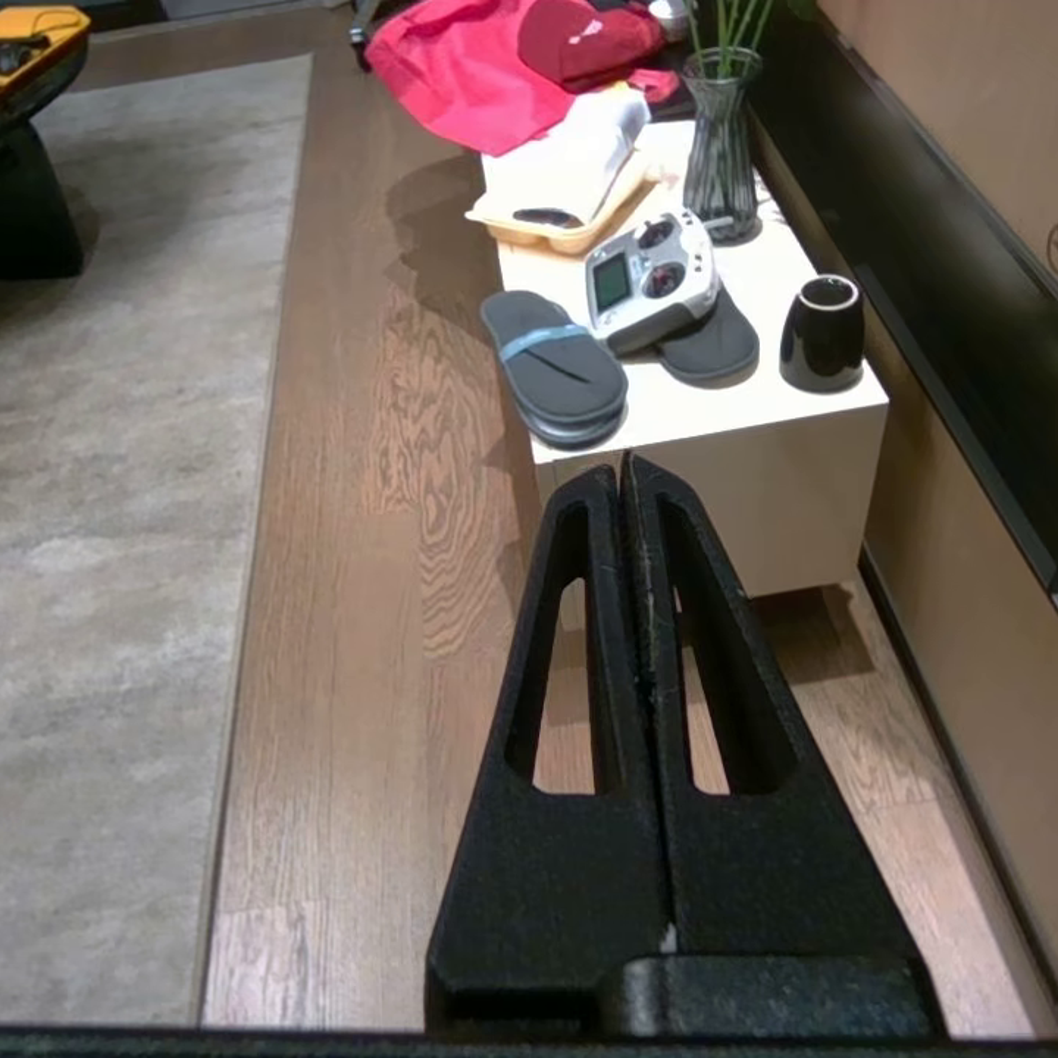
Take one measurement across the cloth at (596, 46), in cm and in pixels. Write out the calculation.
Actual span ≈ 24.5 cm
Edges: (517, 46), (661, 46)
Span in the image = 661 - 517 = 144 px
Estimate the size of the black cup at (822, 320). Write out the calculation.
Actual span ≈ 12.3 cm
Edges: (822, 275), (822, 391)
Span in the image = 391 - 275 = 116 px
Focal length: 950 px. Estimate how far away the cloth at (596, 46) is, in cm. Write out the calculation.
Depth = focal length × actual span / span in the image = 950 × 24.5 / 144 = 161.6 cm
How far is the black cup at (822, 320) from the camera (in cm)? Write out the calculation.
Depth = focal length × actual span / span in the image = 950 × 12.3 / 116 = 100.7 cm
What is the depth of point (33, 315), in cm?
207.8
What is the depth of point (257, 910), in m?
1.106
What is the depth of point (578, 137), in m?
1.344
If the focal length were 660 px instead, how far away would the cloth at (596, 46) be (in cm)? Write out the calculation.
Depth = focal length × actual span / span in the image = 660 × 24.5 / 144 = 112.3 cm
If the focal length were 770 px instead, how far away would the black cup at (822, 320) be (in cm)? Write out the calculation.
Depth = focal length × actual span / span in the image = 770 × 12.3 / 116 = 81.6 cm
